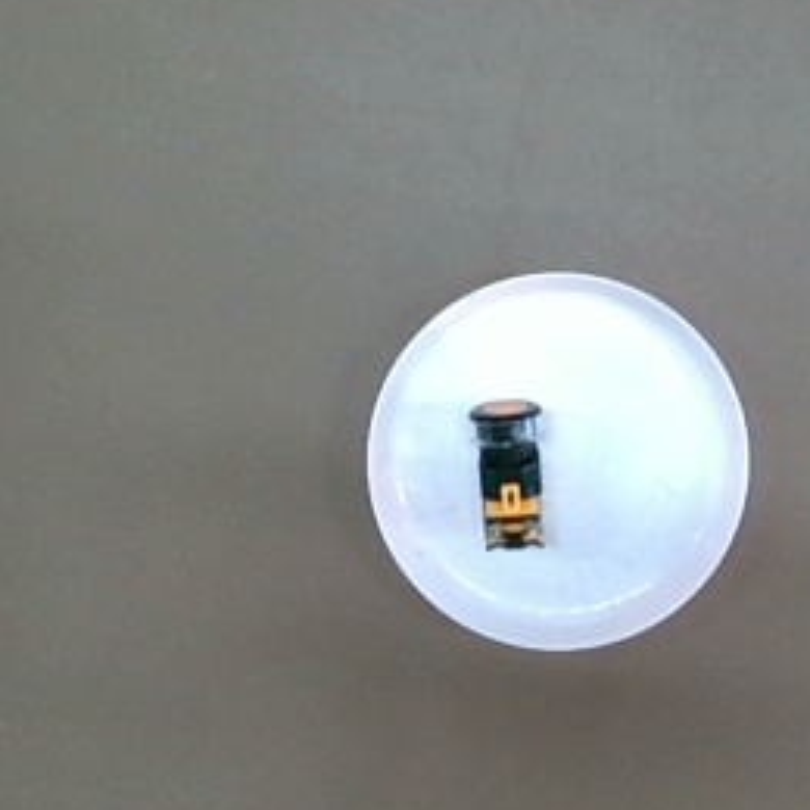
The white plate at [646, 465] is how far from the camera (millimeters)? About 602 millimeters
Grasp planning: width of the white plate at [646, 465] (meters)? About 0.187 meters
